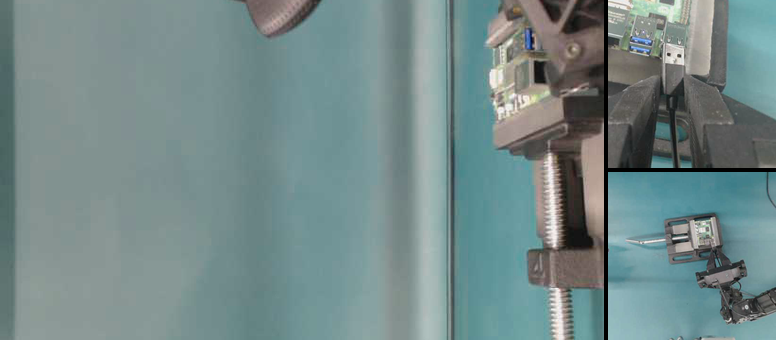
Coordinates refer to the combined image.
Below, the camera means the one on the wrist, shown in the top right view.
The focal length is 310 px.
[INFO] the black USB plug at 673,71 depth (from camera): 17.2 cm
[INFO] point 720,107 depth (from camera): 10.4 cm
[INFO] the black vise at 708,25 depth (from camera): 21.2 cm
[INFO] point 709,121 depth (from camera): 9.3 cm
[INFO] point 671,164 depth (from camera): 21.0 cm
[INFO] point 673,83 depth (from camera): 17.0 cm
